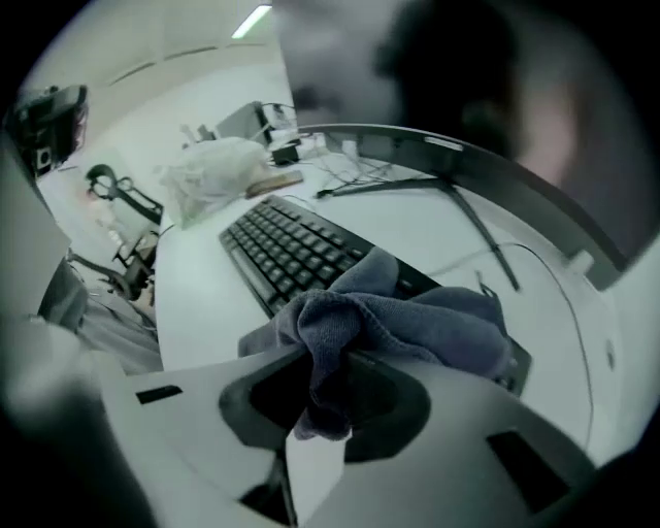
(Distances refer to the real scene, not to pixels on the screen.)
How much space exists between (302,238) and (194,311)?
183 mm

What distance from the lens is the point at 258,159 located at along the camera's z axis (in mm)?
355

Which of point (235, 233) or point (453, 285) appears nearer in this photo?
point (453, 285)

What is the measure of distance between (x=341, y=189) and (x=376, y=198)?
0.250ft

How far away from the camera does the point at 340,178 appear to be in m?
0.329

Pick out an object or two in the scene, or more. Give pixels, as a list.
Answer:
- cloth (411,320)

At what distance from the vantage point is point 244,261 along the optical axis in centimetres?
19.0

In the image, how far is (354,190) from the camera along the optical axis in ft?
0.927

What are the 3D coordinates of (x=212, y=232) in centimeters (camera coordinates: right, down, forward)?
(-24.5, -6.4, 28.0)

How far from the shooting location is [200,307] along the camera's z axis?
0.174 metres

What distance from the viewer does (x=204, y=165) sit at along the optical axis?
0.279 metres

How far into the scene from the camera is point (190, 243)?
0.897 ft

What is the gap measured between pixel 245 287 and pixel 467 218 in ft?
1.167

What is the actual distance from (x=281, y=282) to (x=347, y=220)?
142 mm

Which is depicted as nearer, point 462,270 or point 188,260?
point 462,270

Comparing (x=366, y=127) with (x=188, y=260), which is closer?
(x=366, y=127)

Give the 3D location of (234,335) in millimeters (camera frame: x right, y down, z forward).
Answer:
(-105, 80, 147)

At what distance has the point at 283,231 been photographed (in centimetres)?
20.7
